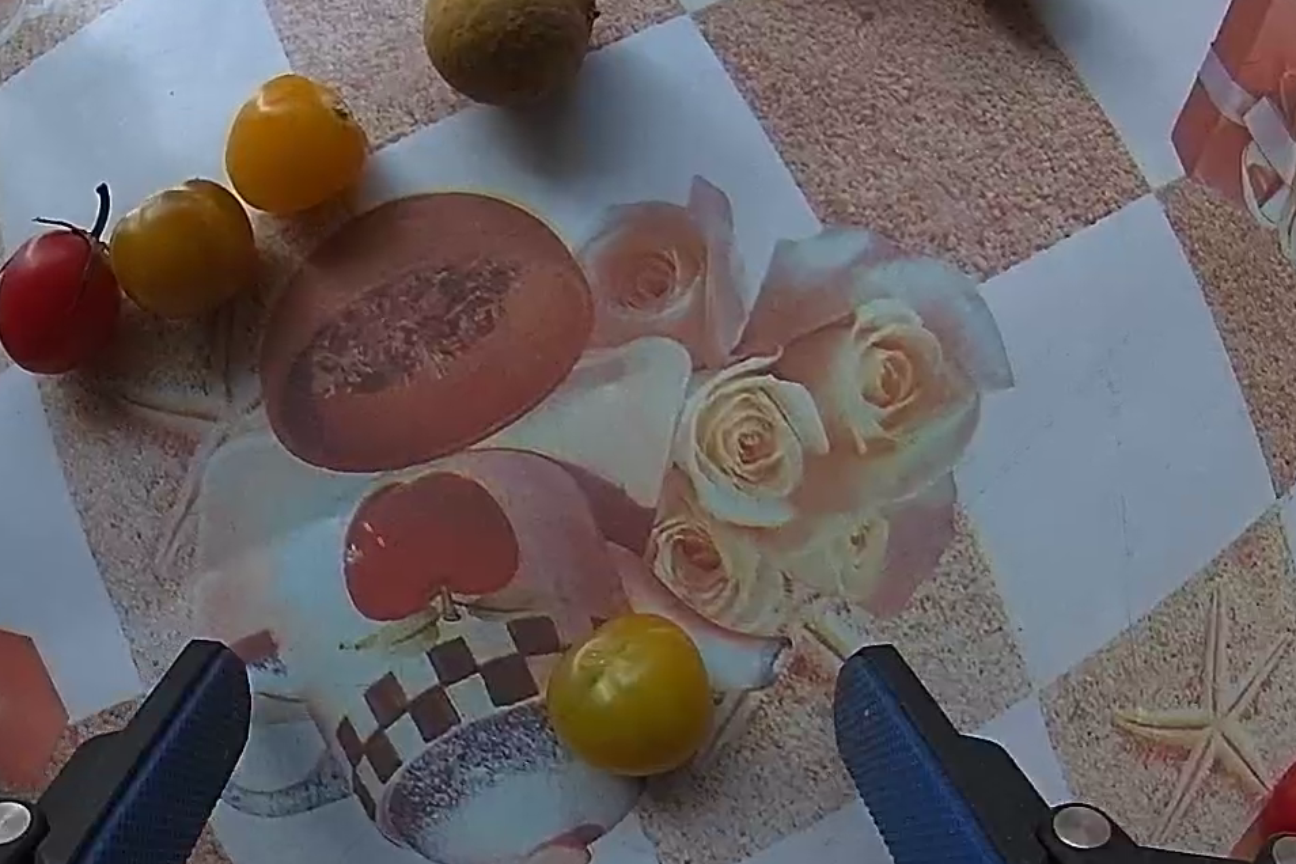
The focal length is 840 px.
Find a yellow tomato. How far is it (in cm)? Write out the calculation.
Pixel: (631, 692)
Edges: (574, 753), (696, 648)
Span in pixels = √((696 - 574)² + (753 - 648)²) = 161 px
True span ≈ 2.1 cm
Depth = focal length · true span / span in pixels = 840 · 2.1 / 161 = 11.0 cm
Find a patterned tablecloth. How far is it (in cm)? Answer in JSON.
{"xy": [1072, 420], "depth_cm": 11.8}
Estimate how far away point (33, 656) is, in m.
0.127
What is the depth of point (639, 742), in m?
0.104
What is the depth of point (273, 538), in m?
0.126
